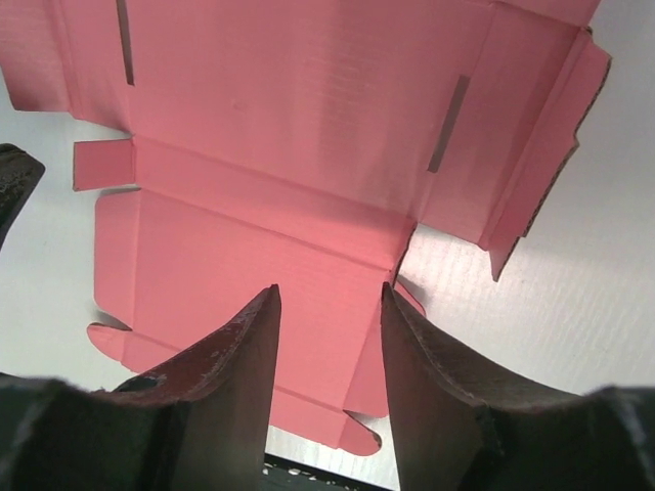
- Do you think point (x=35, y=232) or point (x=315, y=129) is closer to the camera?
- point (x=315, y=129)
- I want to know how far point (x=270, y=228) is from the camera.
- 19.1 centimetres
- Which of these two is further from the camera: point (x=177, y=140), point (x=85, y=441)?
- point (x=177, y=140)
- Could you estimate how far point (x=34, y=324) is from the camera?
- 25.6 centimetres
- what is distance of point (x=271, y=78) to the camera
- 16.6 centimetres
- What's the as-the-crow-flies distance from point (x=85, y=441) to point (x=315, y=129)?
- 14.7 centimetres
